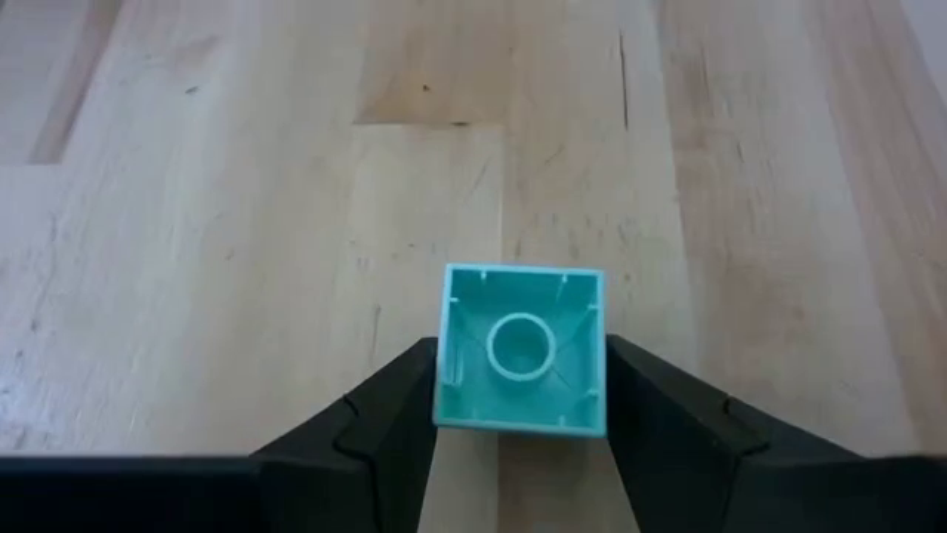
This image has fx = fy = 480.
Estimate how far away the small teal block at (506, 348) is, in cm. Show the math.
Actual span ≈ 3.1 cm
Edges: (438, 344), (605, 354)
Span in the image = √((605 − 438)² + (354 − 344)²) = 167 px
Depth = focal length × actual span ÷ span in the image = 480 × 3.1 ÷ 167 = 8.9 cm
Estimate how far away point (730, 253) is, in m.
0.119
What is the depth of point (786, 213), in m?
0.122
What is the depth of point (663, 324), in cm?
11.4
